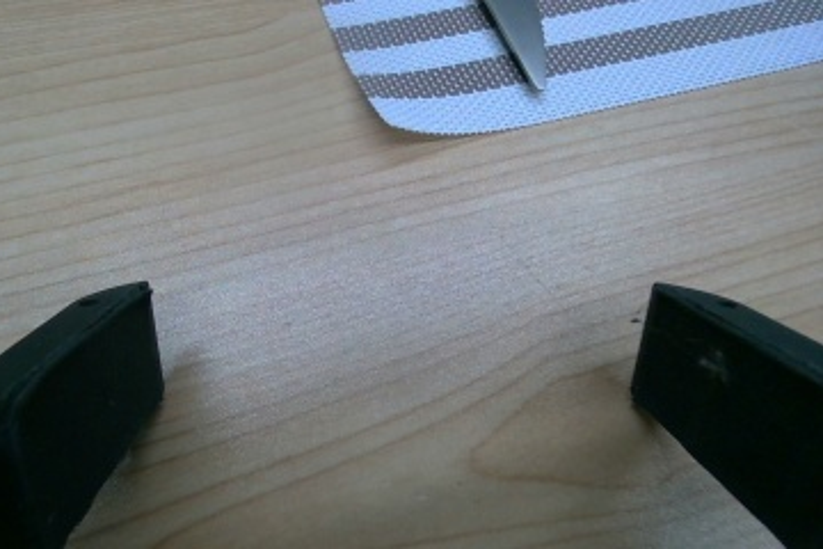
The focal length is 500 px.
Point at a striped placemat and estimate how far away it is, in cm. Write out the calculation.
Pixel: (634, 51)
Endpoints: (350, 67), (792, 67)
Apparent size = 792 - 350 = 442 px
Real size ≈ 12.2 cm
Distance from the camera = focal length * real size / apparent size = 500 * 12.2 / 442 = 13.8 cm
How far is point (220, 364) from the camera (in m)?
0.100
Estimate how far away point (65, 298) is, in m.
0.106
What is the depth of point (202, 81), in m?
0.134
